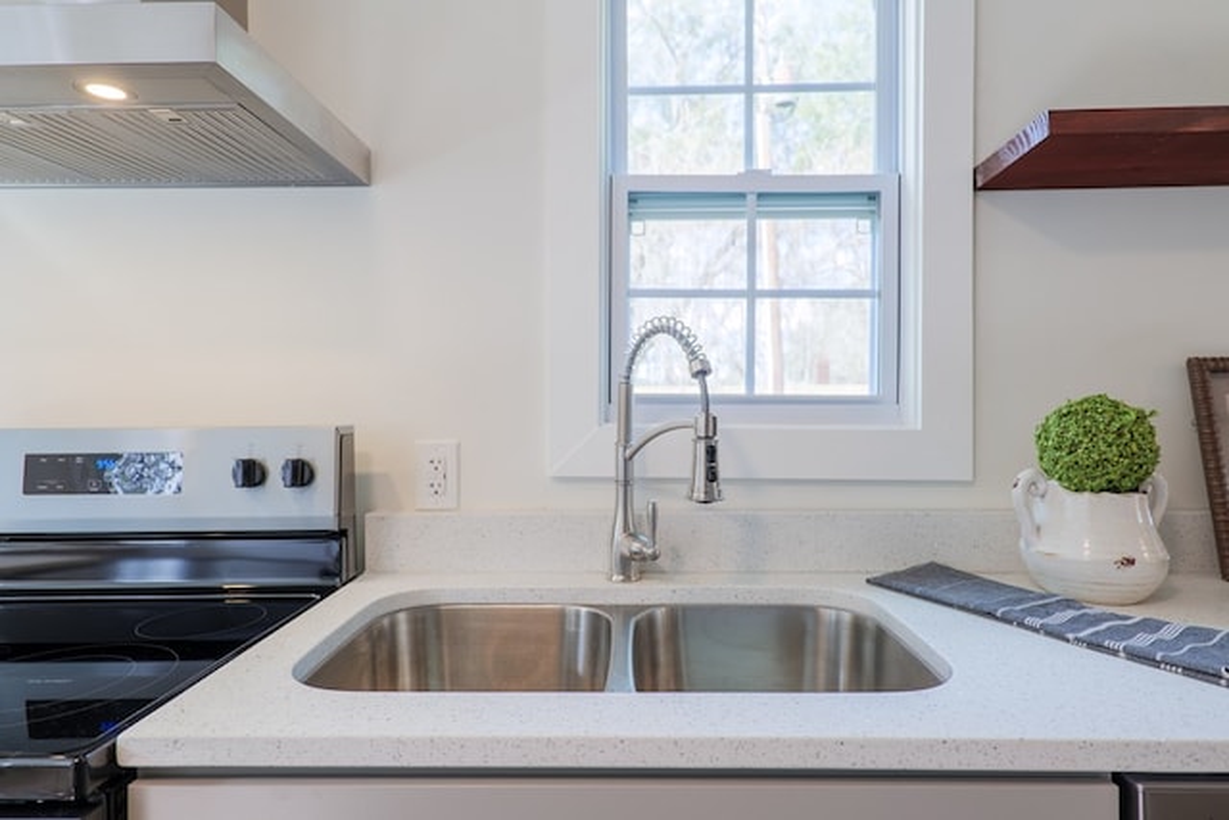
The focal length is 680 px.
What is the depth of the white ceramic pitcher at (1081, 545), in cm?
99.2
